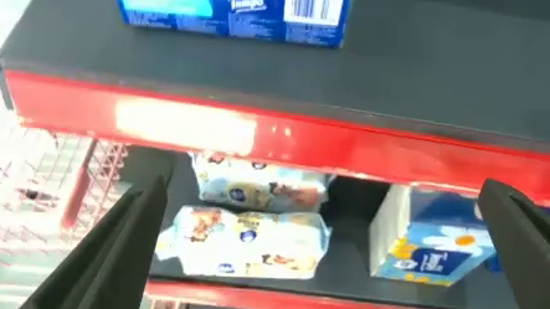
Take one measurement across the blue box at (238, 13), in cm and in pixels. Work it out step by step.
Actual size ≈ 15.8 cm
Opposite edges: (123, 13), (348, 13)
Size in pixels = 348 - 123 = 225 px
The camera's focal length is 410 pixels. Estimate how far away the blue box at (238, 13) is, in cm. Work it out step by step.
Distance = focal length * actual size / size in pixels = 410 * 15.8 / 225 = 28.8 cm
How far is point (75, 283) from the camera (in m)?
0.086
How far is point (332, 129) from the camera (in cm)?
26.9
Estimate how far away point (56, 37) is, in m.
0.290
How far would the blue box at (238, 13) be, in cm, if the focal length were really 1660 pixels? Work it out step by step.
Distance = focal length * actual size / size in pixels = 1660 * 15.8 / 225 = 116.6 cm
